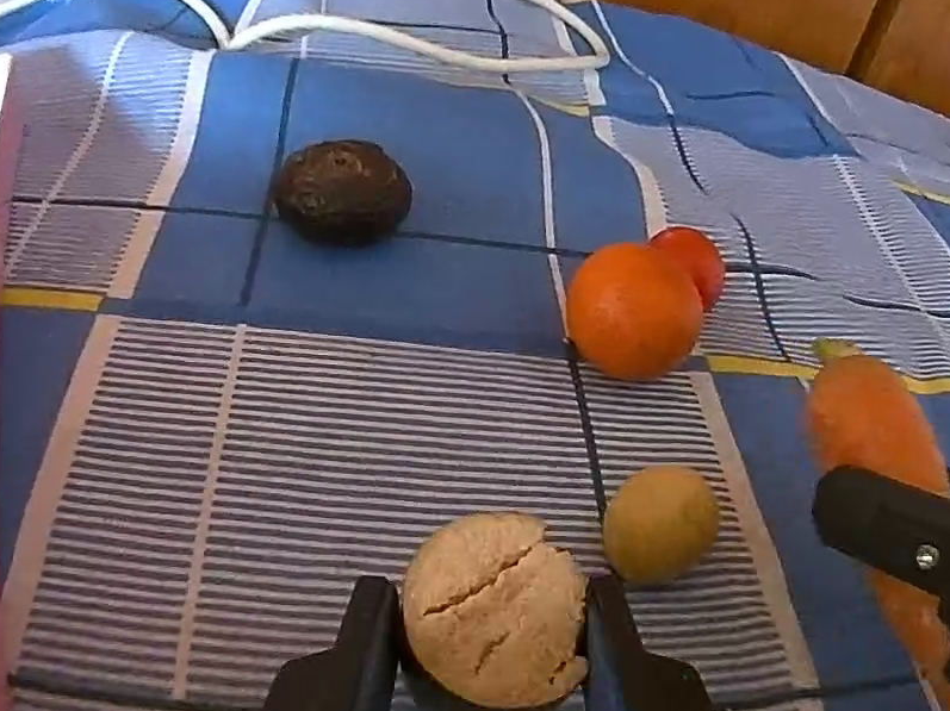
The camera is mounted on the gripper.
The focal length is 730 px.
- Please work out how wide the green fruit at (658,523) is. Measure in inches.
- about 1.0 inches
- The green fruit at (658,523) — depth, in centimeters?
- about 15.6 centimeters
